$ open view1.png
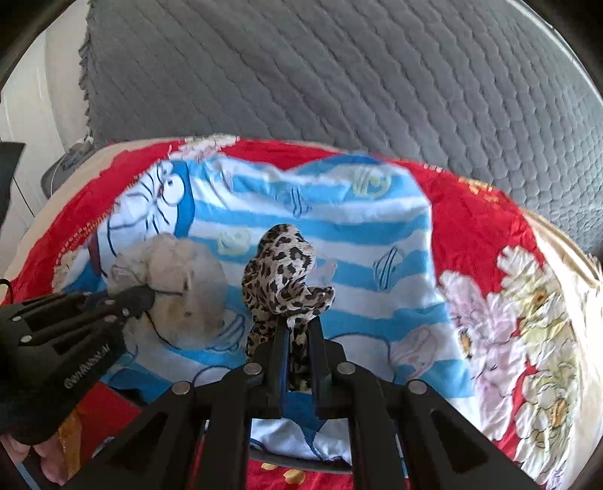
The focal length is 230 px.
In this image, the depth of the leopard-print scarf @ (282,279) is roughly 11.3 centimetres.
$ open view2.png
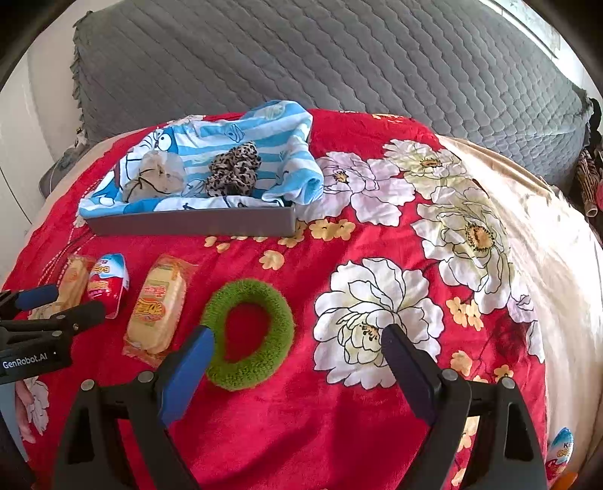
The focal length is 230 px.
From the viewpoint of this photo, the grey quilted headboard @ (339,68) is 40.2 centimetres away.
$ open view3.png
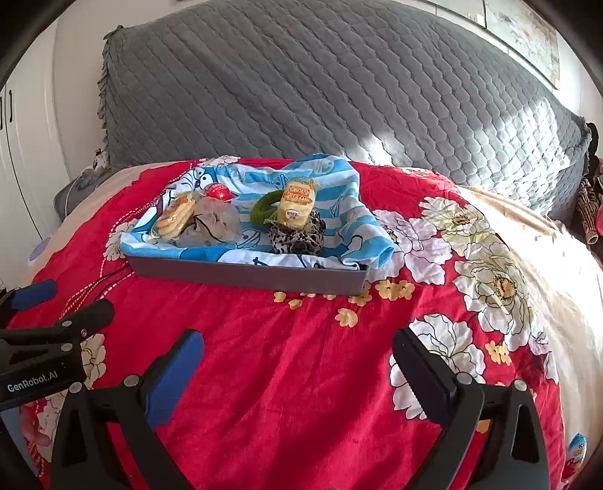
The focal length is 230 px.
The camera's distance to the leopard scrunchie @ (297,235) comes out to 24.6 centimetres.
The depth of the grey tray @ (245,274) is 23.0 centimetres.
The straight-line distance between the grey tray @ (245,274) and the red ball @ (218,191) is 15.9 centimetres.
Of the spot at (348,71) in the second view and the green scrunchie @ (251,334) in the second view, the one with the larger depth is the spot at (348,71) in the second view.
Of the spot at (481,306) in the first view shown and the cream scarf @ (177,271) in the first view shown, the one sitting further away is the spot at (481,306) in the first view shown.
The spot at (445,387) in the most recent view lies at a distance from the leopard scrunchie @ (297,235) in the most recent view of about 20.7 centimetres.
